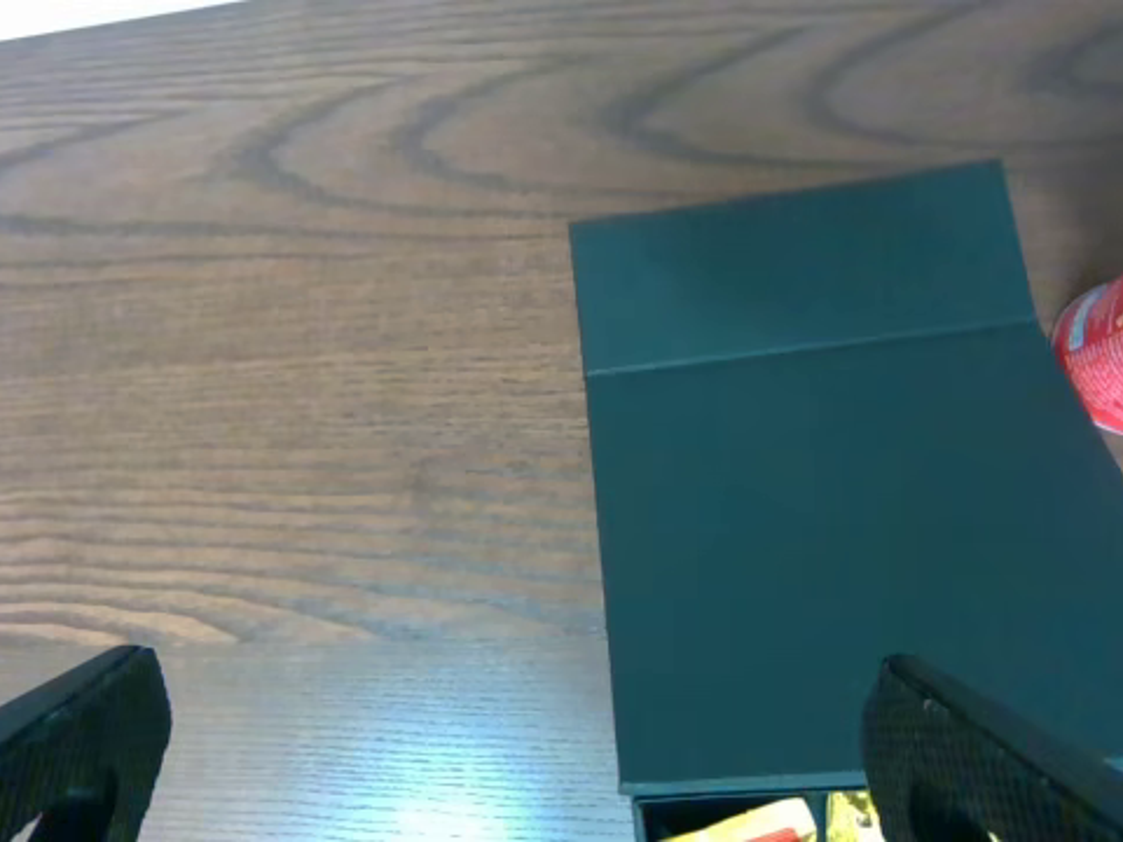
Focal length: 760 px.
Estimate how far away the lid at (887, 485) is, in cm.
29.1
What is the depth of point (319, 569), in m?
0.370
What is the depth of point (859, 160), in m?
0.357
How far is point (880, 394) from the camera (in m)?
0.324
